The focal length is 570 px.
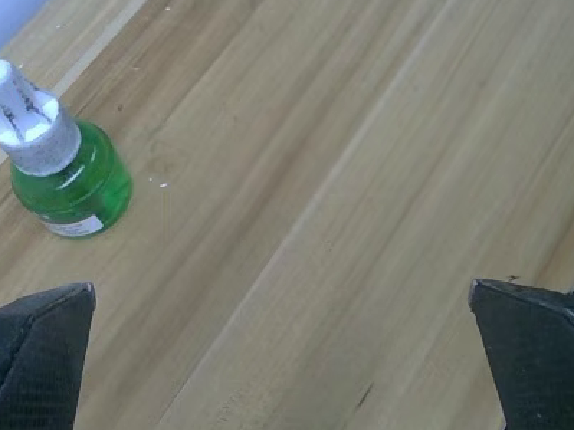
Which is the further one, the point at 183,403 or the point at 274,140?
the point at 274,140

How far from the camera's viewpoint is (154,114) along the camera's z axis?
0.276 meters

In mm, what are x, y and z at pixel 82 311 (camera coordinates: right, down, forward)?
(-36, 17, 97)

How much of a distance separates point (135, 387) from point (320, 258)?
0.291 feet

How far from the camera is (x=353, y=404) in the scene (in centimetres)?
20.3

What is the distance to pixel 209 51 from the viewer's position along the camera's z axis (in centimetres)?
29.2

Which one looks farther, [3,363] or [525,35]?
[525,35]

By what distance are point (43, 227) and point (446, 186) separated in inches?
6.95

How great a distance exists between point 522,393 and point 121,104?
0.240m

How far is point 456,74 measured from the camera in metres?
0.268

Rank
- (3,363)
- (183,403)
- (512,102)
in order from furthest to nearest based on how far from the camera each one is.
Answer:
(512,102)
(183,403)
(3,363)

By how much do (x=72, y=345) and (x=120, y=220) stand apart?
0.165 meters

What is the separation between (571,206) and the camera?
23.2 cm

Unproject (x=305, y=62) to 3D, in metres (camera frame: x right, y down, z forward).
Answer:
(0.008, -0.073, 0.281)

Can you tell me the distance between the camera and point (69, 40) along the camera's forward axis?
0.308 m

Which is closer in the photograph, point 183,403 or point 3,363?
point 3,363

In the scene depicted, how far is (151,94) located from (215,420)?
16.2cm

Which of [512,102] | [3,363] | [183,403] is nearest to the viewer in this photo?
[3,363]

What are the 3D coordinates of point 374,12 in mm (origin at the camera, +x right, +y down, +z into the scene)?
(42, -99, 292)

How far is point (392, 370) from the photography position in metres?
0.208

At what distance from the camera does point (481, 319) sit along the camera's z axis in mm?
108

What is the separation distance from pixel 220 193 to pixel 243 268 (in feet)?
0.124

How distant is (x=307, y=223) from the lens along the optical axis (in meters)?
0.239
